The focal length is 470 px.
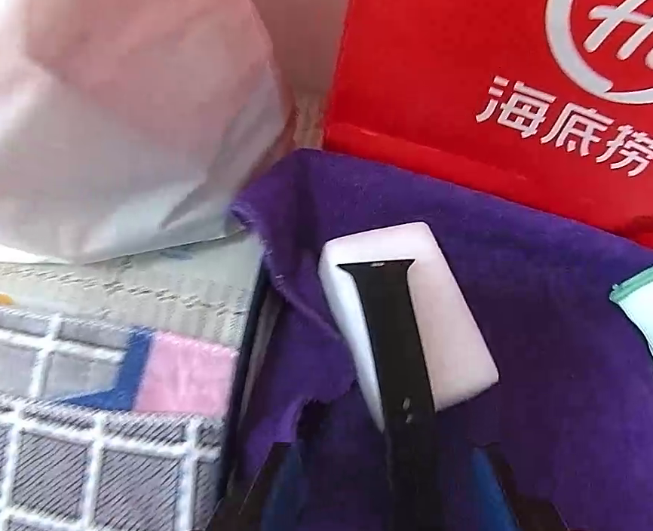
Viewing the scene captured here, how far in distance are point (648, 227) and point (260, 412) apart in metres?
0.239

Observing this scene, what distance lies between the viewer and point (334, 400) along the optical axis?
181 mm

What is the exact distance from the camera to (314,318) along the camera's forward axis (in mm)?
189

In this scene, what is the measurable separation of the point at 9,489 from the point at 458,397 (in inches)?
7.71

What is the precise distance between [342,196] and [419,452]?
0.402ft

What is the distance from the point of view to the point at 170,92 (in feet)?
0.493

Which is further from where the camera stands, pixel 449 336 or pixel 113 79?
pixel 449 336

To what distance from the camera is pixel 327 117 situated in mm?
218

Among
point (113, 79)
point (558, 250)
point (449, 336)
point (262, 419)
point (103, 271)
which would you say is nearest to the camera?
point (113, 79)

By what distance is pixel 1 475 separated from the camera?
0.490 ft

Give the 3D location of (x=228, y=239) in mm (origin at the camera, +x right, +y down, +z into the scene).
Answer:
(-50, -14, 233)

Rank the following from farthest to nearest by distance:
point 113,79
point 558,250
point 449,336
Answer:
point 558,250
point 449,336
point 113,79

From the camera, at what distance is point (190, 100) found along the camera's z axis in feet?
0.529

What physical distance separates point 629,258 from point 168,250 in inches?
10.02

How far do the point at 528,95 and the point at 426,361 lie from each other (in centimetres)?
12.5

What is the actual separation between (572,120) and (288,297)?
0.495 ft

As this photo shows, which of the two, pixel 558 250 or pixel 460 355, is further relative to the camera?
pixel 558 250

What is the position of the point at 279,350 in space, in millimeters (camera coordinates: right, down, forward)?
(-19, 33, 180)

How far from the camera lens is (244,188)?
19.8cm

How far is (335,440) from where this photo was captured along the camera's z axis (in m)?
0.176

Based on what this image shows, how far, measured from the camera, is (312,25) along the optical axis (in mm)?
246

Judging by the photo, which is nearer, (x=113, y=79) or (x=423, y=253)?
(x=113, y=79)

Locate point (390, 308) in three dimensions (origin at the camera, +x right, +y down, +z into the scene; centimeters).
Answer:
(2.5, 1.7, 18.1)
